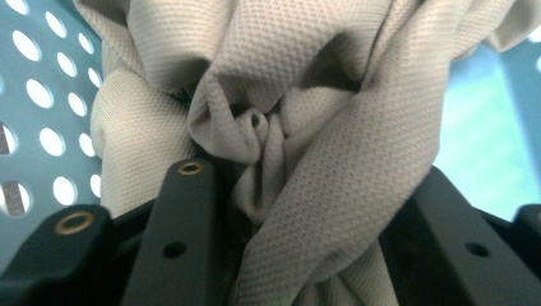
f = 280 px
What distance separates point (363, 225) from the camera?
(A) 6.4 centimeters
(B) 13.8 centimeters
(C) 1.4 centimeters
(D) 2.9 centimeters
A
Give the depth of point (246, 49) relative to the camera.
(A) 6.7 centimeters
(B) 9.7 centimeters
A
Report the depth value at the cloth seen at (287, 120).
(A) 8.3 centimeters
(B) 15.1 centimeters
A
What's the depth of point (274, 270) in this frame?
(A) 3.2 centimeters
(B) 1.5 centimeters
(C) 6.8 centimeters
C
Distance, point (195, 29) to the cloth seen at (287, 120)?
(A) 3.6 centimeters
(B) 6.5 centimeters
A
